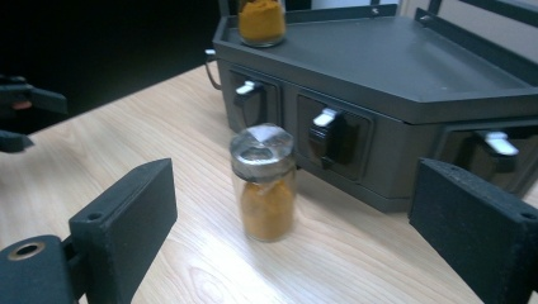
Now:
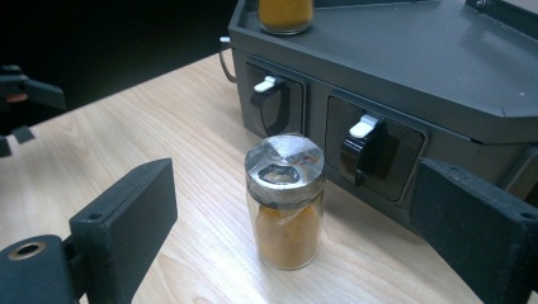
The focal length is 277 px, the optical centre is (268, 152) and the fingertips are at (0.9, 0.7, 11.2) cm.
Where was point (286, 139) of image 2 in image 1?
[263, 128]
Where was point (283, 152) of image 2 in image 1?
[260, 138]
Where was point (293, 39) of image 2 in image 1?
[269, 50]
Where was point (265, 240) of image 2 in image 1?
[248, 213]
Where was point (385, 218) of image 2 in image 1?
[350, 197]
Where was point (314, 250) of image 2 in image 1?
[290, 223]
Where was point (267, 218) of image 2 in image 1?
[249, 192]
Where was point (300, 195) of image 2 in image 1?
[273, 169]
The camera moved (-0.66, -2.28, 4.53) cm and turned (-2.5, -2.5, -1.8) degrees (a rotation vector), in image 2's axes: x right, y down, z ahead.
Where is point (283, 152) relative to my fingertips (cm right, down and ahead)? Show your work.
Match in image 1: (260, 138)
Lens distortion: small
Without the rotation = (260, 138) rotated by (2.5, 2.5, 1.8) degrees = (273, 126)
Parallax in y = 126 − 152 = -26 px
Pixels from centre = 126 − 152 = -26 px
Depth = (focal length × move down − pixels from centre × move ahead) / parallax = (277 × (-2.28) − (-26) × 4.53) / (-26) = (-631.56 − (-117.78)) / (-26) = -513.78 / (-26) = 19.8 cm
Right of the camera = (x − centre x) × depth / focal length = (283 − 268) × 19.8 / 277 = 1.1 cm
Down from the camera = (y − centre y) × depth / focal length = (152 − 152) × 19.8 / 277 = 0.0 cm
From the fingertips = (right, down, depth) − fingertips = (1.1, 0.0, 19.8) − (0.9, 0.7, 11.2) = (0.2, -0.7, 8.6) cm
Between the fingers? no
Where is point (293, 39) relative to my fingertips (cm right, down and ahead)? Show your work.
Match in image 1: (269, 50)
Lens distortion: small
Without the rotation = (269, 50) rotated by (2.5, 2.5, 1.8) degrees = (285, 36)
Parallax in x = 285 − 293 = -8 px, too small to triangulate
Estimated depth ≈ 31.2 cm
Right of the camera = (x − centre x) × depth / focal length = (293 − 268) × 31.2 / 277 = 2.8 cm
Down from the camera = (y − centre y) × depth / focal length = (39 − 152) × 31.2 / 277 = -12.7 cm
From the fingertips = (right, down, depth) − fingertips = (2.8, -12.7, 31.2) − (0.9, 0.7, 11.2) = (1.9, -13.4, 20.0) cm
Between the fingers? no
